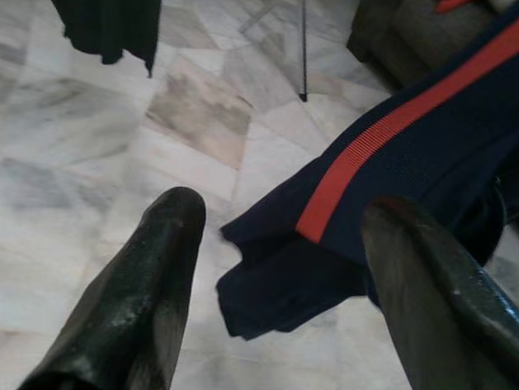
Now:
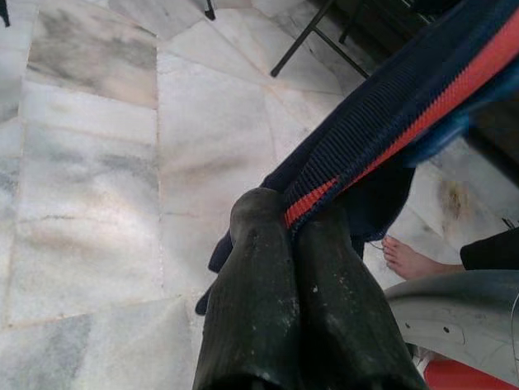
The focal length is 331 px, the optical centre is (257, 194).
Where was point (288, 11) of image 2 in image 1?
[374, 105]
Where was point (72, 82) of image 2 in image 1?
[176, 133]
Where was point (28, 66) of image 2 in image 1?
[146, 114]
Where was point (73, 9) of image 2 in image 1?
[193, 75]
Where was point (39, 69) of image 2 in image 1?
[153, 118]
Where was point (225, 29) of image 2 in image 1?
[314, 112]
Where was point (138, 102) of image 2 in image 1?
[224, 161]
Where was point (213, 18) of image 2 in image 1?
[305, 100]
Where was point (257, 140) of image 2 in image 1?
hidden
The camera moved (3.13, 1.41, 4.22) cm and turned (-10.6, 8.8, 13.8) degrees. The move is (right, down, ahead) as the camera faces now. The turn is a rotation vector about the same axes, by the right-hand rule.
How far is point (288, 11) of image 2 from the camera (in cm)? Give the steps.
Same point in image 1: (374, 105)
Lens distortion: small
With the camera's turn undone = (374, 105) rotated by (10.6, -8.8, -13.8) degrees = (294, 19)
Parallax in y = 19 - 11 = 8 px, too small to triangulate
Depth by eye ≈ 127.6 cm
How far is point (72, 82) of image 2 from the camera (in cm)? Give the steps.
Same point in image 1: (176, 133)
Lens distortion: small
With the camera's turn undone = (176, 133) rotated by (10.6, -8.8, -13.8) degrees = (93, 92)
Parallax in x = 93 - 72 = 21 px
Pixels from centre = 93 - 257 = -164 px
Depth = (focal length × move right - pixels from centre × move ahead) / parallax = (331 × 3.13 - (-164) × 4.22) / 21 = (1036.03 - (-692.08)) / 21 = 1728.11 / 21 = 82.3 cm
